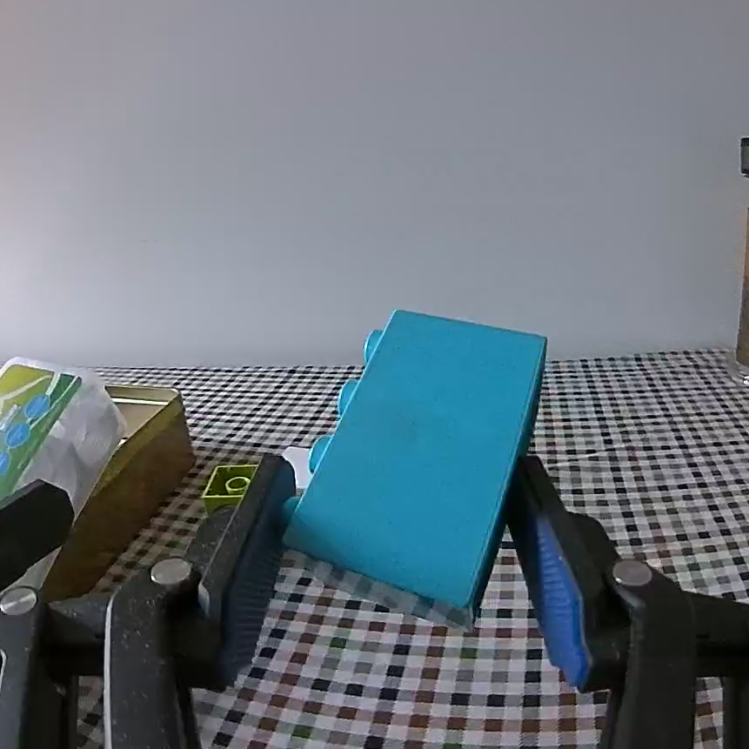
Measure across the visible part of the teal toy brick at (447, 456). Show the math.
True size ≈ 3.6 cm
Edge pixels: (338, 421), (510, 476)
Size in the image = sqrt((510 - 338)^2 + (476 - 421)^2) = 181 px
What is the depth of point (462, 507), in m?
0.09
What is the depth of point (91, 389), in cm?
13.5
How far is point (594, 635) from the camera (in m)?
0.06
